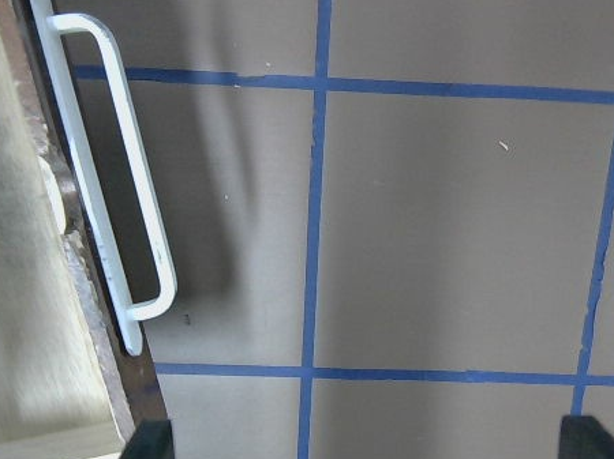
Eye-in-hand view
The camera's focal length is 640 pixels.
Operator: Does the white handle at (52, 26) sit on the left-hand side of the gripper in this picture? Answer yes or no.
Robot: yes
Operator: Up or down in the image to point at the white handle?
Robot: up
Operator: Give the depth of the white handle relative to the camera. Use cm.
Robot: 32.4
